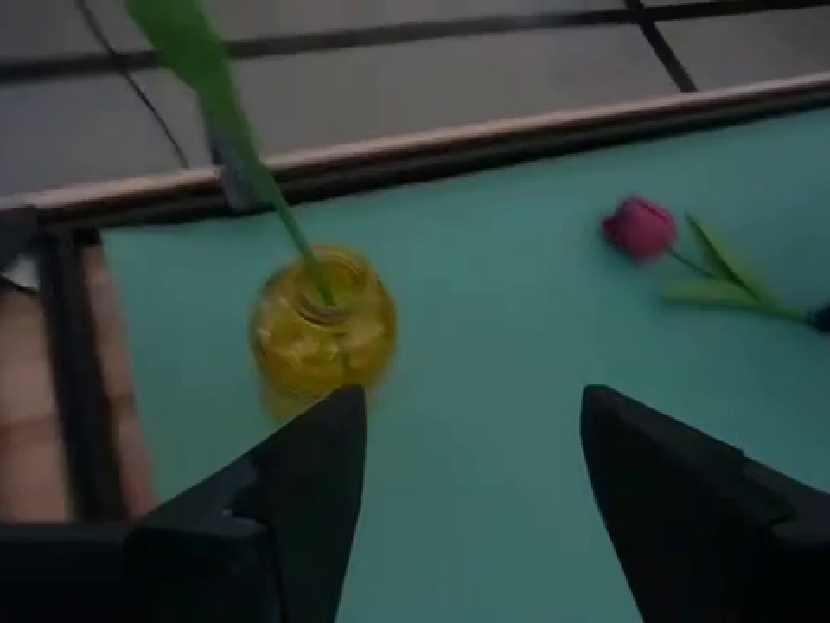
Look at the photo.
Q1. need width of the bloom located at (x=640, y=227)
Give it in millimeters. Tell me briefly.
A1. About 44 millimeters across.

